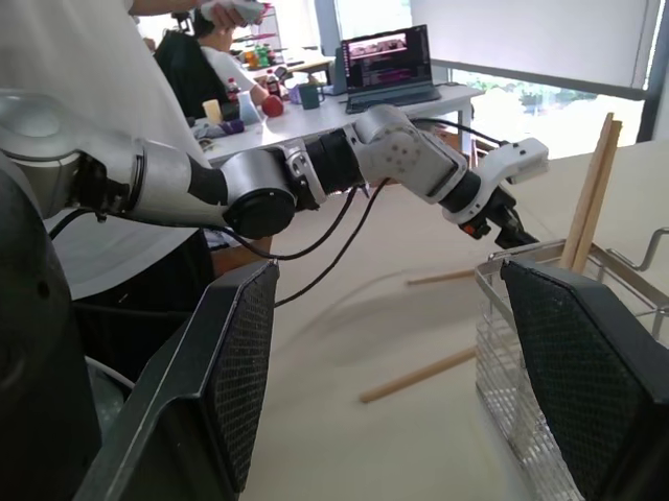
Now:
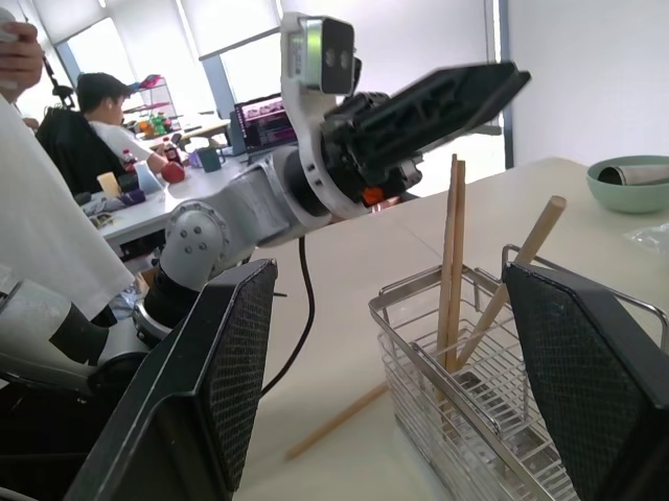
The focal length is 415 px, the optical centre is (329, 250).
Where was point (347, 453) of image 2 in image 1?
[420, 410]
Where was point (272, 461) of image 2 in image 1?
[345, 401]
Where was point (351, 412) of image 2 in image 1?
[429, 372]
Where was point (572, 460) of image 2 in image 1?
on the gripper
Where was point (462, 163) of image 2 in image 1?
[617, 124]
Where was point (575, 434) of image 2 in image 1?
on the gripper
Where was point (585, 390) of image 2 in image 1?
on the gripper
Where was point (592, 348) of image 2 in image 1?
on the gripper
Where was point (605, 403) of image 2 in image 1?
on the gripper
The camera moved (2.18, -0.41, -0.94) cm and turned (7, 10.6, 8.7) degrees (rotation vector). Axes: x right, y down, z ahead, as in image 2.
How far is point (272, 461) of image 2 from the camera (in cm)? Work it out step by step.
In image 1: (345, 401)
Lens distortion: small
Without the rotation = (345, 401) rotated by (-7, -10.6, -8.7) degrees = (295, 464)
Disparity in x = 295 - 272 = 23 px
Pixels from centre = 295 - 329 = -34 px
Depth = (focal length × move right - pixels from centre × move ahead) / disparity = (415 × 2.18 - (-34) × (-0.94)) / 23 = (904.7 - 31.96) / 23 = 872.74 / 23 = 37.9 cm
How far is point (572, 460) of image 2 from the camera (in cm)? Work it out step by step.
In image 1: it moves with the camera, so can't triangulate
Depth ≈ 7.3 cm
